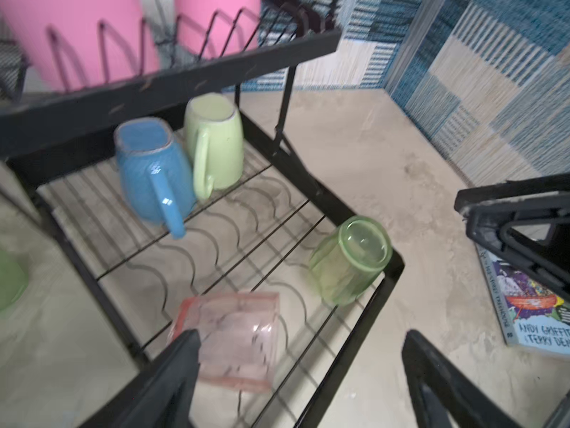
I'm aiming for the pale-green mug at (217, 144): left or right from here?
Pretty sure it's left.
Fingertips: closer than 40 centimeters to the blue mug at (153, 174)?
yes
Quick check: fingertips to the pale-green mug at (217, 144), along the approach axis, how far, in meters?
Roughly 0.238 meters ahead of the tips.
